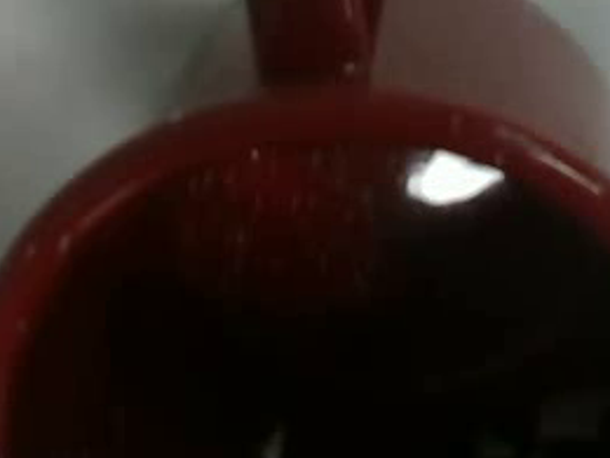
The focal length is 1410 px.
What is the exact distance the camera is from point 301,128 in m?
0.144

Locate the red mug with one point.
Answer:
[334,315]

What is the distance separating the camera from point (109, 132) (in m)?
0.276

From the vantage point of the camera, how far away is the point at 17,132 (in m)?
0.278

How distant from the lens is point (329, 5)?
149 millimetres

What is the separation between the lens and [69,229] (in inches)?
6.06

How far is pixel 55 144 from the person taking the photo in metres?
0.278

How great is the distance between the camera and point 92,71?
0.891 ft
